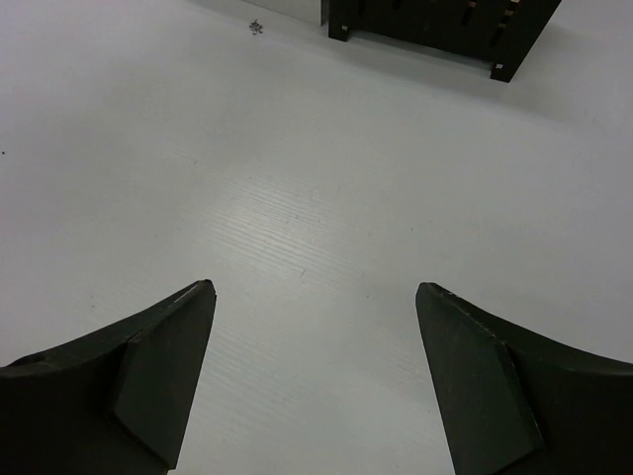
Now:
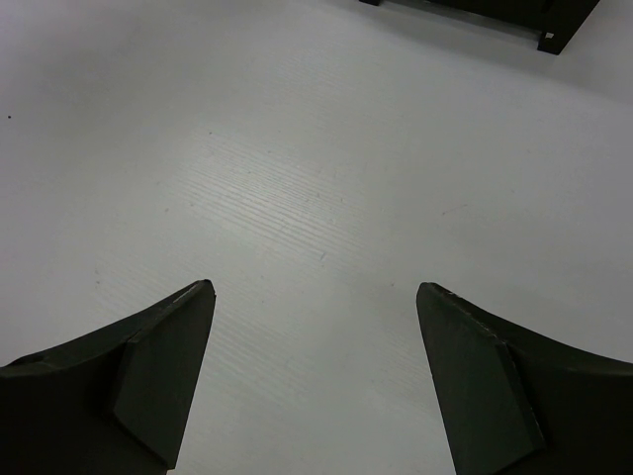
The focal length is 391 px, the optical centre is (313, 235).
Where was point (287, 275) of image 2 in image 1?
[270, 292]
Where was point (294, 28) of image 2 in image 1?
[269, 63]
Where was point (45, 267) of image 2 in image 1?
[41, 294]
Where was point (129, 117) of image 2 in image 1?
[117, 149]
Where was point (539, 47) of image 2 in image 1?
[491, 76]
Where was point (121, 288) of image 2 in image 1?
[114, 311]
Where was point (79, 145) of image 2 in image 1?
[70, 178]
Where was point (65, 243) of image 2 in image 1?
[60, 271]
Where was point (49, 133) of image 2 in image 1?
[41, 166]
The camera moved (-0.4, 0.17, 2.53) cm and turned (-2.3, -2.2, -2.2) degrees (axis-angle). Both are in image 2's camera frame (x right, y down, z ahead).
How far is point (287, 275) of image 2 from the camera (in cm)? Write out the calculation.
In image 1: (270, 292)
Lens distortion: small
Corrected for the turn = (270, 292) rotated by (2.3, 2.2, 2.2) degrees = (283, 274)
Parallax in x = 283 - 287 = -4 px, too small to triangulate
Estimated depth ≈ 28.5 cm
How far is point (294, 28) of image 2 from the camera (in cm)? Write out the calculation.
In image 1: (269, 63)
Lens distortion: small
Corrected for the turn = (269, 63) rotated by (2.3, 2.2, 2.2) degrees = (290, 43)
Parallax in y = 43 - 28 = 15 px
Pixels from centre = 43 - 235 = -192 px
Depth = (focal length × move down - pixels from centre × move ahead) / parallax = (391 × 0.17 - (-192) × 2.53) / 15 = (66.47 - (-485.76)) / 15 = 552.23 / 15 = 36.8 cm
